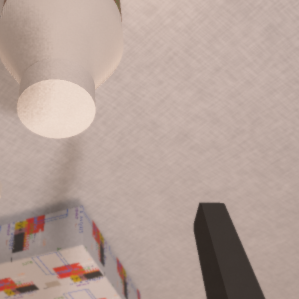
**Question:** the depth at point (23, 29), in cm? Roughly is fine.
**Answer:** around 20 centimeters

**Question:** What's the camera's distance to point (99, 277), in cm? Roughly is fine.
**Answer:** around 46 centimeters

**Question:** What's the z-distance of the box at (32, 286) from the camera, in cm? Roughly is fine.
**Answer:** around 47 centimeters

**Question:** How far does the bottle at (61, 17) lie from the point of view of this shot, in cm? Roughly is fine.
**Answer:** around 19 centimeters

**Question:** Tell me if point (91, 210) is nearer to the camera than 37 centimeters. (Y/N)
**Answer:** N

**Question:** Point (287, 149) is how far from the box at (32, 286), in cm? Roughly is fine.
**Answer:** around 26 centimeters

